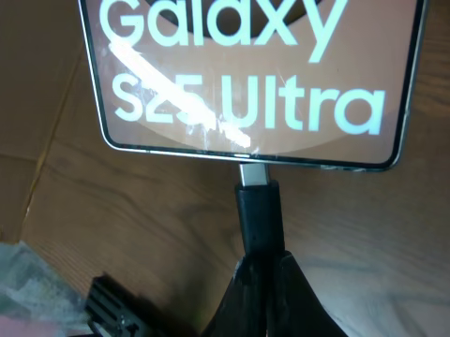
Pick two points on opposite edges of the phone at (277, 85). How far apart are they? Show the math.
True span: about 7.8 cm
Endpoints: (94, 85), (412, 85)
Span in pixels = 412 - 94 = 318 px
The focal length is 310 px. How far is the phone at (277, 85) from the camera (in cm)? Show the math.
Depth = focal length * true span / span in pixels = 310 * 7.8 / 318 = 7.6 cm
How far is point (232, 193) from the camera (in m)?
0.45
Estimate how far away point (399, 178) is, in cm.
34.1
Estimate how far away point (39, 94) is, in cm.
72.2
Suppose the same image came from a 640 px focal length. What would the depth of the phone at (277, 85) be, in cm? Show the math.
Depth = focal length * true span / span in pixels = 640 * 7.8 / 318 = 15.7 cm
